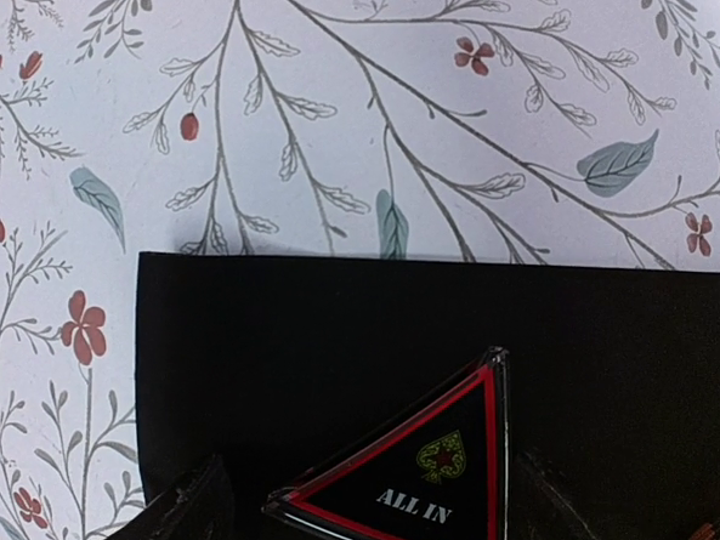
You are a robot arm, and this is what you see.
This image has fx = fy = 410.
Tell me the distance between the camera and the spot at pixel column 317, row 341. ~9.4 cm.
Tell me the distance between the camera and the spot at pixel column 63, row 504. ~9.6 cm.
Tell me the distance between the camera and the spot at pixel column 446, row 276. ~9.5 cm.
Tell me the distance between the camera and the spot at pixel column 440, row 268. ~9.6 cm.
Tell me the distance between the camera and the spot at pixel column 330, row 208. ~9.9 cm.
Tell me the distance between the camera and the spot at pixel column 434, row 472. ~9.1 cm.
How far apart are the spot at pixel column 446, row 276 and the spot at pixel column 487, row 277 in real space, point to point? ~1.0 cm.
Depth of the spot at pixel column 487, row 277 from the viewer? ~9.5 cm.
